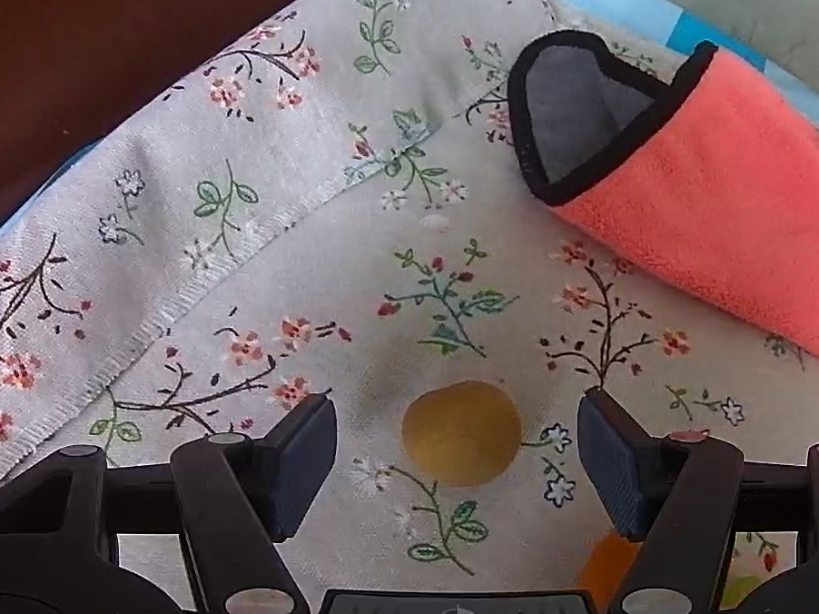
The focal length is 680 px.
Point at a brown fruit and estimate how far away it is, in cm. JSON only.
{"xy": [462, 432], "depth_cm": 16.6}
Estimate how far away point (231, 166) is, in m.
0.207
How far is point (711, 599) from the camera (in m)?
0.060
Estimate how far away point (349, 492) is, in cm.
16.9
